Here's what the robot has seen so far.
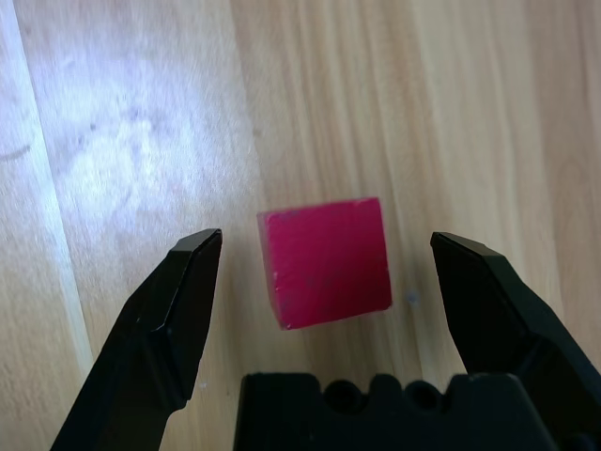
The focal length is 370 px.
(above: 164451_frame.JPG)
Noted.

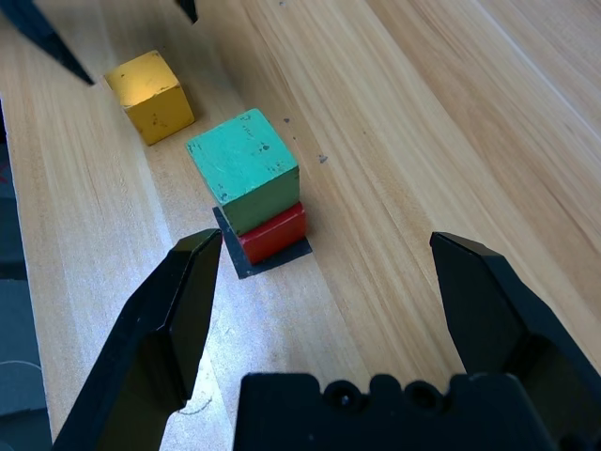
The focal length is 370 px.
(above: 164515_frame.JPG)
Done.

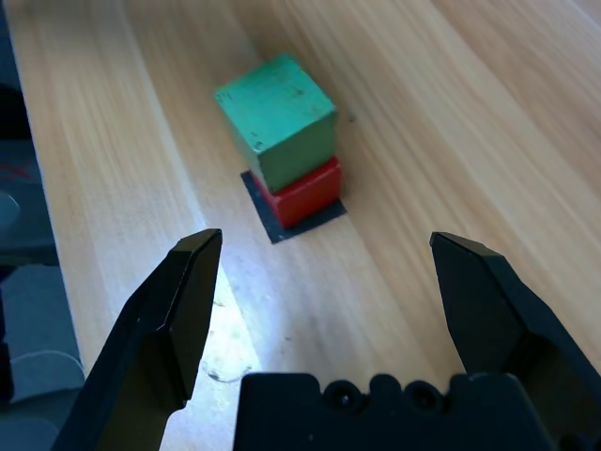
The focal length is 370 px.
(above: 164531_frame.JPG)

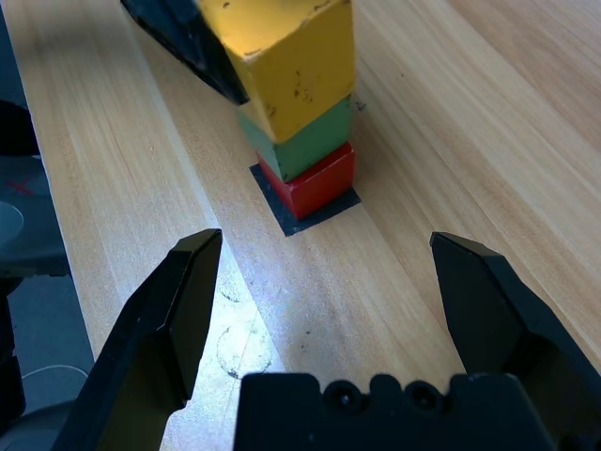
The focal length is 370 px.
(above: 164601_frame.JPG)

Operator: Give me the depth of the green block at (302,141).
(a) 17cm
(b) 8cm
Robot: a
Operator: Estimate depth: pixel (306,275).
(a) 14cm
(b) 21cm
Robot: b
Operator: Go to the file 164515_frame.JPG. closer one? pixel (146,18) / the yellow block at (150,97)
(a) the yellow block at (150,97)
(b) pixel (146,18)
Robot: a
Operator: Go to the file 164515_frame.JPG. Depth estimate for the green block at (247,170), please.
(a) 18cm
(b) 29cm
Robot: a
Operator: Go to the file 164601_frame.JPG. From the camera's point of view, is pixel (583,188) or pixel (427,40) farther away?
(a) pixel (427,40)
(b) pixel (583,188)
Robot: a
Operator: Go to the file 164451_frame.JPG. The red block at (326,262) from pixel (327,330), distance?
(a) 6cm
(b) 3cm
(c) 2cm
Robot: a
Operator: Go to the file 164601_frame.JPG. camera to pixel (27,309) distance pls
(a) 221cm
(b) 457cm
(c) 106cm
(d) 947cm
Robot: c
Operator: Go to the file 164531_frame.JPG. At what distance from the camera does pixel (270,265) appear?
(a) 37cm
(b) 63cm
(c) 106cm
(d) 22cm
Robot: d
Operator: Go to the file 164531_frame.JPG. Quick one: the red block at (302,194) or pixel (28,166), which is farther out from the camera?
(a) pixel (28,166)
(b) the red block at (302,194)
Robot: a
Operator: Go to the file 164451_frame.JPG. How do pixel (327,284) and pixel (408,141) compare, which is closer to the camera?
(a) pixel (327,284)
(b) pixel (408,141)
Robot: a
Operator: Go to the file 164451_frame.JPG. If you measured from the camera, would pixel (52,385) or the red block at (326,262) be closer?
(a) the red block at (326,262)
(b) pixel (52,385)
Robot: a
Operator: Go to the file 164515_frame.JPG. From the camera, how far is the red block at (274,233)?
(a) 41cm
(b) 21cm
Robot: b
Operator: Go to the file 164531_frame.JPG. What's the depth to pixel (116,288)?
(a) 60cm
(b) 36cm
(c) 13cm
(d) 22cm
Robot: d
